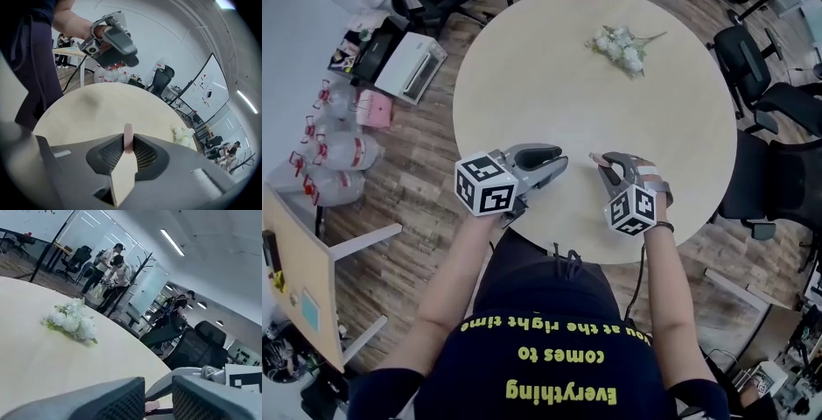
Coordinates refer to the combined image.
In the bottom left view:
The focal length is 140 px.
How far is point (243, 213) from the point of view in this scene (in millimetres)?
1866

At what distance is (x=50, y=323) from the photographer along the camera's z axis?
455mm

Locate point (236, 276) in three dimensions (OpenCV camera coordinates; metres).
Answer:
(3.536, -1.340, 3.658)

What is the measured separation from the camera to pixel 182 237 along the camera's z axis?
4.35 metres

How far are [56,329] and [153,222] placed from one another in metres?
5.45

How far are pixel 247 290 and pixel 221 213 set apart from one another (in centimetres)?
240.3

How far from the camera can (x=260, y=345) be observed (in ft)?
9.92

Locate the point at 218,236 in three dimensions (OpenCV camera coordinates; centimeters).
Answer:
(252.1, -238.6, 317.0)

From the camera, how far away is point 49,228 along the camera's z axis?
3.985 feet

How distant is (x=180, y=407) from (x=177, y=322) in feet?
5.13

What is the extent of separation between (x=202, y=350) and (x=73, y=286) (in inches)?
140.40

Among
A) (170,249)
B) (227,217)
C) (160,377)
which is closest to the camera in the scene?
(160,377)

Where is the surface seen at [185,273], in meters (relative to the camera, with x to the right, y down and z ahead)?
(2.177, -1.723, 5.134)

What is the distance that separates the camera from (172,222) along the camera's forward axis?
12.894 ft

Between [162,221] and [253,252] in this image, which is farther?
[162,221]

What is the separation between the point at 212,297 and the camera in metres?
4.04

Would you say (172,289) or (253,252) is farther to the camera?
(172,289)

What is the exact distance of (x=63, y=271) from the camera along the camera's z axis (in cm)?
392.3

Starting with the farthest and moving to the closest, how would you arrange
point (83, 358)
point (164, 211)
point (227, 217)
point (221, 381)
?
point (164, 211), point (227, 217), point (83, 358), point (221, 381)

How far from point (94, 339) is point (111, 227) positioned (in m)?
4.64

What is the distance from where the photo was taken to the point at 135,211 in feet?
13.32

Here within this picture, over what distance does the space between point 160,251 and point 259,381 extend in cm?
584.4
